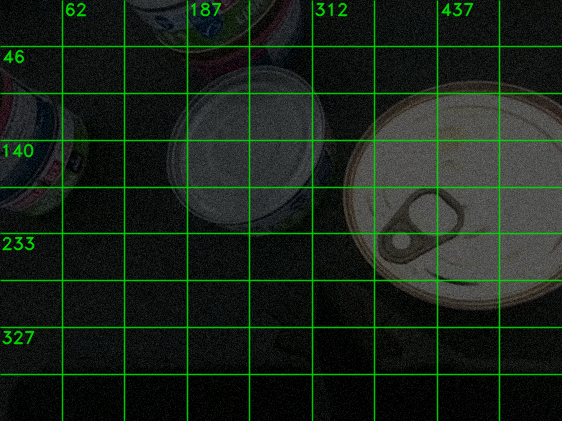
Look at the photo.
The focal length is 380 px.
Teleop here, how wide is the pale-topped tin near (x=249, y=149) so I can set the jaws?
8.7 cm
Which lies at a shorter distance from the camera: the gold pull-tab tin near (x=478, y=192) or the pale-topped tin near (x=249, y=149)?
the gold pull-tab tin
